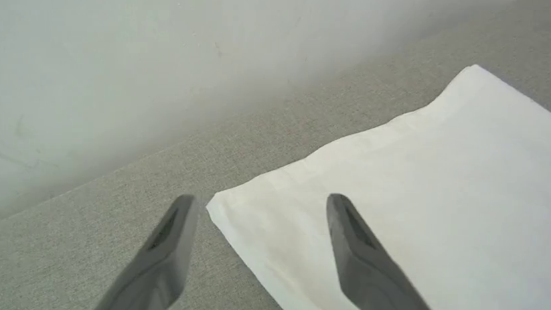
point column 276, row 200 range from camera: 0.262 m
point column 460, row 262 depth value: 0.219 m
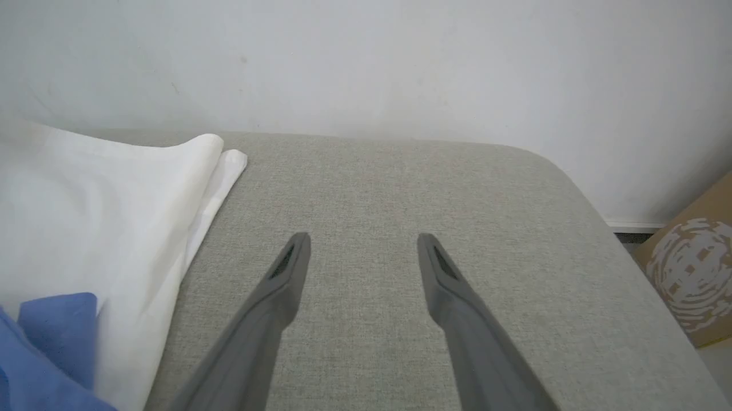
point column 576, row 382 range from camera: 0.169 m
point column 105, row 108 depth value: 0.487 m
